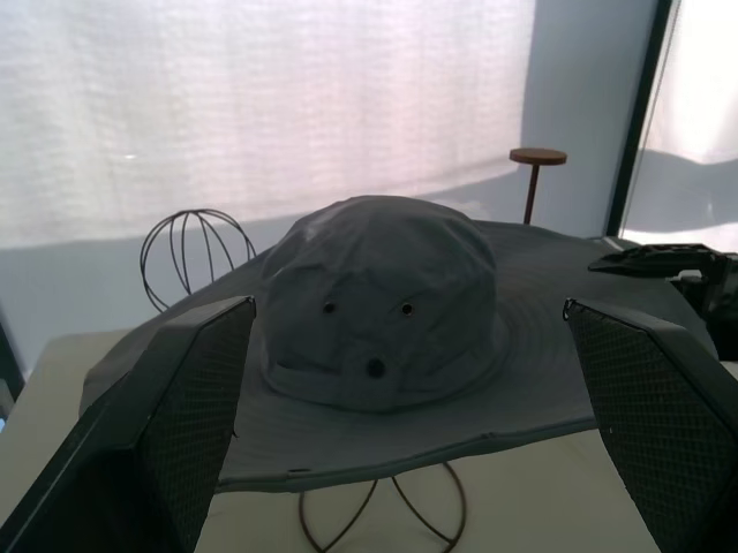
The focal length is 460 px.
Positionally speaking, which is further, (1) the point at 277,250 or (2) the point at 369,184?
(2) the point at 369,184

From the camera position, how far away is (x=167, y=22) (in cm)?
76.7

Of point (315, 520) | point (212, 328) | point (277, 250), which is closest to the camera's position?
point (212, 328)

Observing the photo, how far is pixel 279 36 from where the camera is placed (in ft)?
2.704

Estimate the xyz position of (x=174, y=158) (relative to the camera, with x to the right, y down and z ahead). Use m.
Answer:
(-0.370, -0.233, 0.865)

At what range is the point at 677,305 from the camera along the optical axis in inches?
11.23

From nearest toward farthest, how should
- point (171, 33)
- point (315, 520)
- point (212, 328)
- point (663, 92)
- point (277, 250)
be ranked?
point (212, 328), point (277, 250), point (315, 520), point (171, 33), point (663, 92)

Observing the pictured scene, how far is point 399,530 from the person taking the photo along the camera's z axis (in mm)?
393

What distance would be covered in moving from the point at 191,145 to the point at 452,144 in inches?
21.88

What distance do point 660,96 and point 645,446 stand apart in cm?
133.4

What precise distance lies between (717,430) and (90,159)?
0.976 m

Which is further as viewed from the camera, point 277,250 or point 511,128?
point 511,128

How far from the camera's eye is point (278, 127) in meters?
0.897

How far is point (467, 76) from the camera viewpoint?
0.968 metres

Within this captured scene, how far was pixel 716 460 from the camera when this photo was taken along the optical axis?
6.2 centimetres

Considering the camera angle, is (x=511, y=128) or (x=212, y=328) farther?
(x=511, y=128)

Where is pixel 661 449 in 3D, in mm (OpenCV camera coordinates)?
(48, 28, 73)

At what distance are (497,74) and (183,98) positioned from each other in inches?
25.61

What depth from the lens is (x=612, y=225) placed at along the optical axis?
1.292 m

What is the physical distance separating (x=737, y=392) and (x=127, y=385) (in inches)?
3.46

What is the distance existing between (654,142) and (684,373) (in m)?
1.367

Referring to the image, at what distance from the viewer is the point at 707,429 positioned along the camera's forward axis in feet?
0.208

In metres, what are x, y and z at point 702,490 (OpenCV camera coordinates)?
(0.048, 0.030, 0.065)
